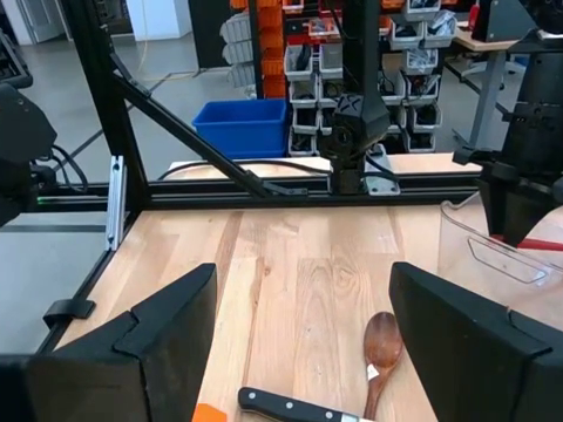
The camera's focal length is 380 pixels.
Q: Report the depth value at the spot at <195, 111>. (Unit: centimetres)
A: 340.7 centimetres
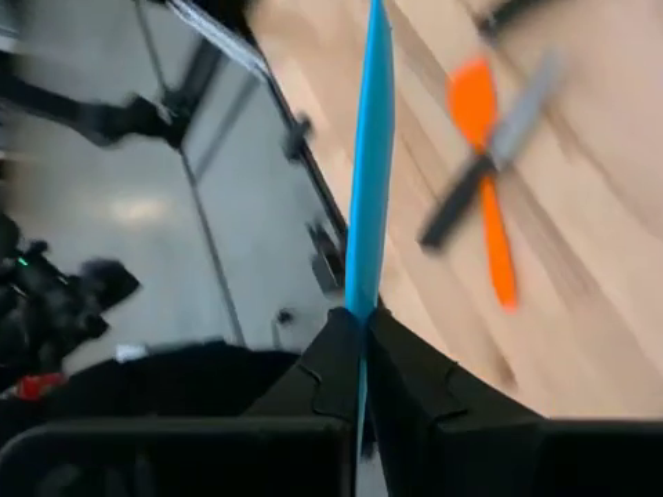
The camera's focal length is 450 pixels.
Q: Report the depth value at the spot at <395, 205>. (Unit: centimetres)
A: 45.7 centimetres
